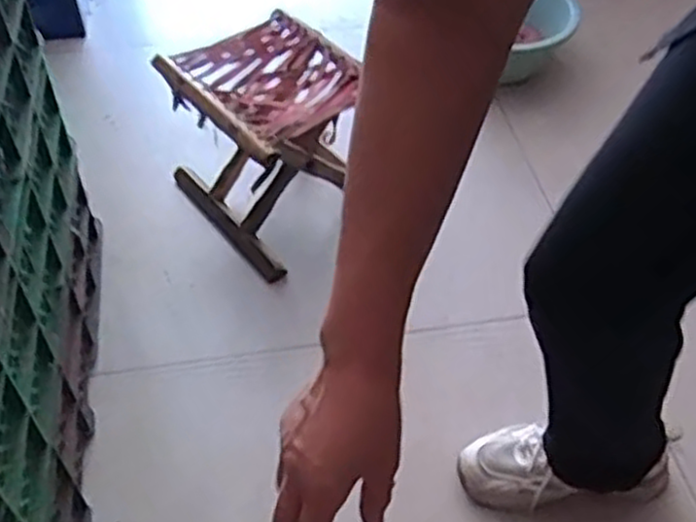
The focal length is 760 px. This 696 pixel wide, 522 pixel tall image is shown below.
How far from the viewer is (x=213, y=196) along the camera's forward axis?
1.251 metres

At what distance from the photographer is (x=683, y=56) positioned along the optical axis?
582mm

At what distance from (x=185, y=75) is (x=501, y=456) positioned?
0.682 meters

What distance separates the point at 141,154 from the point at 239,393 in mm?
504

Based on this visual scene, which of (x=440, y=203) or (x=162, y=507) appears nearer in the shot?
(x=440, y=203)

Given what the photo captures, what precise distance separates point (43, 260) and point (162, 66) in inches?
15.72

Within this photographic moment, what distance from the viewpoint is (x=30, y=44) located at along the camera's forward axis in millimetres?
892

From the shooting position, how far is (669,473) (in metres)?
0.942

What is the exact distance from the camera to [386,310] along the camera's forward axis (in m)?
0.456

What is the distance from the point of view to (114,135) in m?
1.335

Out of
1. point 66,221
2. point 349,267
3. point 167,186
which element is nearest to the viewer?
point 349,267

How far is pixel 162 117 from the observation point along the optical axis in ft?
4.516

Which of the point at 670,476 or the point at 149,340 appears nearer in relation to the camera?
the point at 670,476

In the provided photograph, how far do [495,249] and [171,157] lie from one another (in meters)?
0.583

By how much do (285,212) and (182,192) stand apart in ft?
0.581

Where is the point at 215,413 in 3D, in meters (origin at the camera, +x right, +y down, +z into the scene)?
(-0.180, 0.208, 1.027)

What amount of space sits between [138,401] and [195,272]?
0.228 metres

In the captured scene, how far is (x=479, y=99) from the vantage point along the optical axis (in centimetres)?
43.9

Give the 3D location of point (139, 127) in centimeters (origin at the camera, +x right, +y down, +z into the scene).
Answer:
(-37.0, -23.6, 134.4)

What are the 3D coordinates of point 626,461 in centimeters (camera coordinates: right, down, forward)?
(30.7, 22.1, 83.3)

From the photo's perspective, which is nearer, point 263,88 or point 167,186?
point 263,88

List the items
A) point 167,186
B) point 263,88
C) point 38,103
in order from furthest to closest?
point 167,186, point 263,88, point 38,103

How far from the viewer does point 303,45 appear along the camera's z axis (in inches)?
45.82
